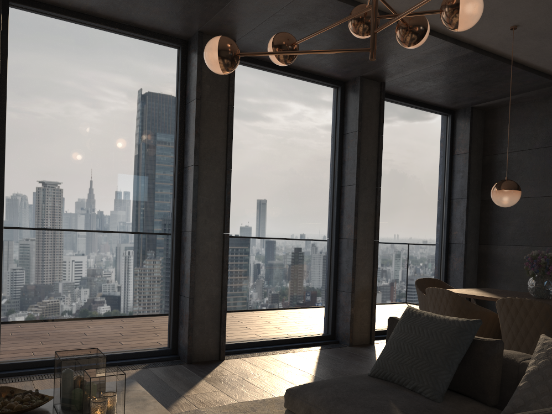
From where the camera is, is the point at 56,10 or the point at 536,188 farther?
the point at 536,188

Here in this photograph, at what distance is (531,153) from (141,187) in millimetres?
4691

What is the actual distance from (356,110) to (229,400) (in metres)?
3.49

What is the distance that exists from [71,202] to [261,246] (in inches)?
75.1

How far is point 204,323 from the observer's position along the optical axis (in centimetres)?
447

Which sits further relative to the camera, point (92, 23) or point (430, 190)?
point (430, 190)

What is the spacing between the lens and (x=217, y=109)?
183 inches

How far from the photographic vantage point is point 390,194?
614cm

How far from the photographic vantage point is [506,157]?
639 cm

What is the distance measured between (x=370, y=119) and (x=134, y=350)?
3.53 m

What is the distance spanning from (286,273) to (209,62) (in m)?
3.10

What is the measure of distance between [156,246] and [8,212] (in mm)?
1236

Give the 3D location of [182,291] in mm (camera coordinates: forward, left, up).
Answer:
(4514, 870, -789)

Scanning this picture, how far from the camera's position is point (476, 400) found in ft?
8.11

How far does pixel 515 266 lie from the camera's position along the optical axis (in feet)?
20.1

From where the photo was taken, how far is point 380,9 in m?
4.12

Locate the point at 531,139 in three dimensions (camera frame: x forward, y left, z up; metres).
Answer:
(6.12, -3.16, 0.83)

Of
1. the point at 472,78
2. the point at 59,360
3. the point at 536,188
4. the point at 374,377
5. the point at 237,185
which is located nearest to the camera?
the point at 59,360

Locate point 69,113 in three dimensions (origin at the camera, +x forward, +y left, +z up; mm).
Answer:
(4208, 1739, 786)

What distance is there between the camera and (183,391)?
11.6 ft

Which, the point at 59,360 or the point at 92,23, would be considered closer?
the point at 59,360

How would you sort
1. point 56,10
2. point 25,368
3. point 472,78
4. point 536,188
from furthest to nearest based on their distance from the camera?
point 536,188, point 472,78, point 56,10, point 25,368

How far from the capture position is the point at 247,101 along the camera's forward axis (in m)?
5.12
